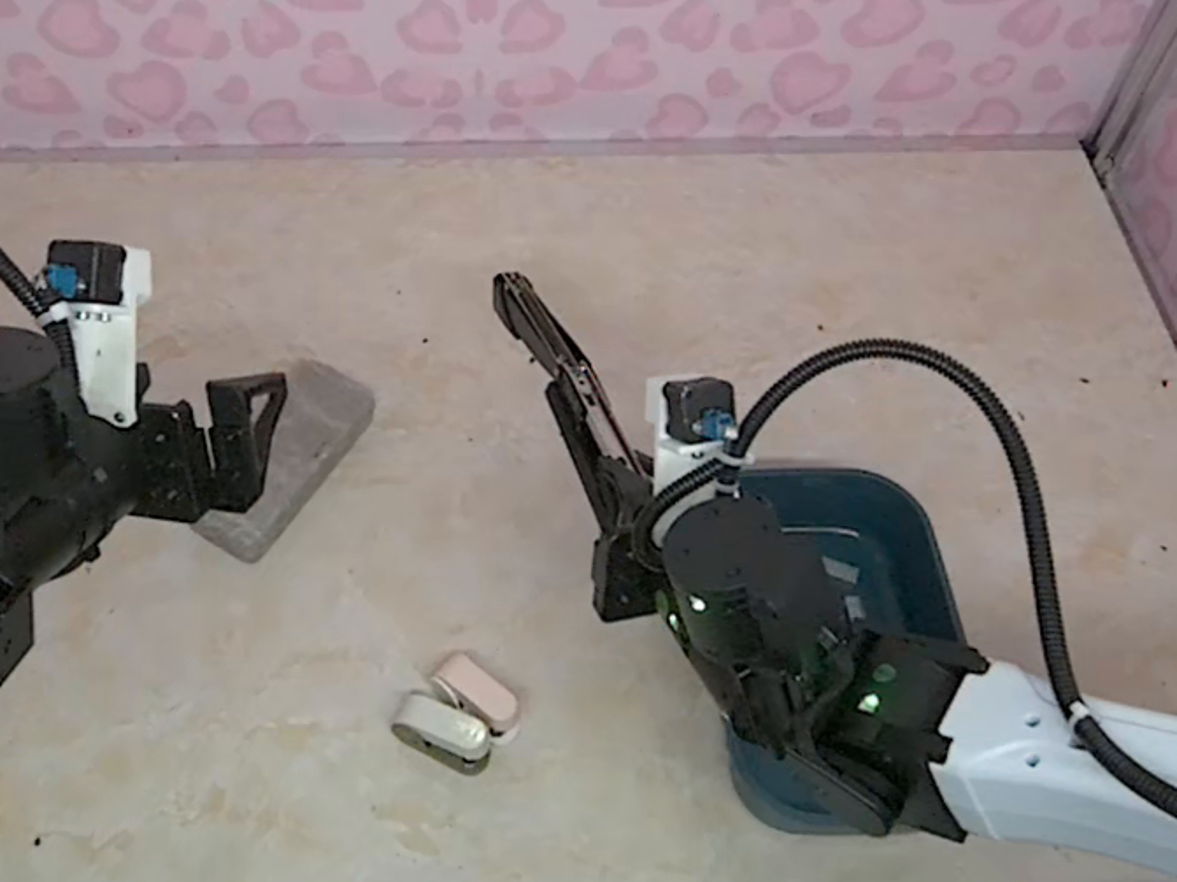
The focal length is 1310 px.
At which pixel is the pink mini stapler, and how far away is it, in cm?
(470, 684), 87.7 cm
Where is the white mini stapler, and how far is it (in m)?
(432, 726), 0.860 m
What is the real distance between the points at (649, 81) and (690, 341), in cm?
26.1
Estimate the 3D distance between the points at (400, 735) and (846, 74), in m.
0.724
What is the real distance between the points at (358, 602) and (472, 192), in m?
0.418
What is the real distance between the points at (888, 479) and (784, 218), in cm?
32.4
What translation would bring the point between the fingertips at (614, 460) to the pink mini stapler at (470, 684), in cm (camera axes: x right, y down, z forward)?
-8.8, 15.8, 5.5
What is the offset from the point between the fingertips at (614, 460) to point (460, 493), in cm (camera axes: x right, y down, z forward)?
-9.0, 5.2, 18.2
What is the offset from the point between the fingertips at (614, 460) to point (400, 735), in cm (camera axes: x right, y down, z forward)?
-13.5, 19.0, 5.0
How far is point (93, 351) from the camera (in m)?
0.658
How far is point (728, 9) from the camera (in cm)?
115.9
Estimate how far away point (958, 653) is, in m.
0.606
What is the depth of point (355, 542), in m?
0.985
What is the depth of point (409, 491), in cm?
100.9
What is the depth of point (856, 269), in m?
1.156
